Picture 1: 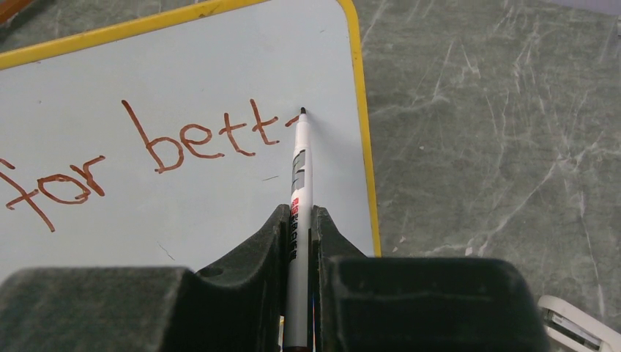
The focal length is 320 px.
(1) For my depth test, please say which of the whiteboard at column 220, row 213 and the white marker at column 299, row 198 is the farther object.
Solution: The whiteboard
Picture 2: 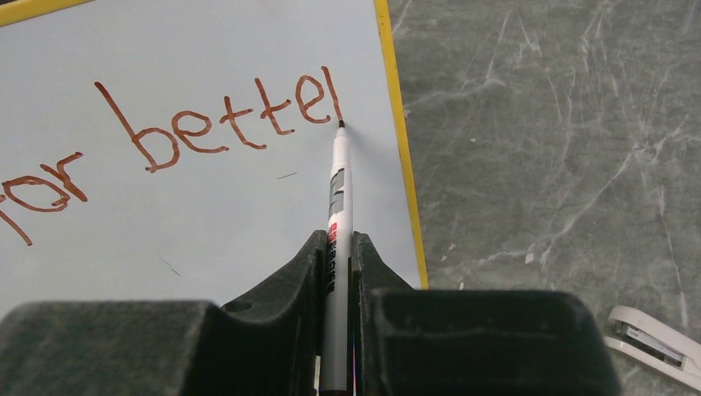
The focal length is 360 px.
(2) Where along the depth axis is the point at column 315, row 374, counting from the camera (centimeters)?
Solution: Roughly 9.7cm
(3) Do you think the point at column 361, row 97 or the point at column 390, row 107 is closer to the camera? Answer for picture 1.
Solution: The point at column 361, row 97
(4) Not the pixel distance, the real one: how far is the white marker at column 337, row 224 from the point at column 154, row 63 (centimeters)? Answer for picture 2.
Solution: Roughly 10.3cm
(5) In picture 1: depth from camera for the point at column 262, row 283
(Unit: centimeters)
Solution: Roughly 7.2cm
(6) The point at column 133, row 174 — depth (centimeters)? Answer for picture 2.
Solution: Roughly 17.5cm
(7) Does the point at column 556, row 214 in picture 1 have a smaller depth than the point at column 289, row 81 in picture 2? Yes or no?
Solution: No
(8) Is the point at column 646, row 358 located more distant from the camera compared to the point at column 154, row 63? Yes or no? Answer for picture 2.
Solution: Yes
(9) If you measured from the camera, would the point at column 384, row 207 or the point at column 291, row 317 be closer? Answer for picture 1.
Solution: The point at column 291, row 317
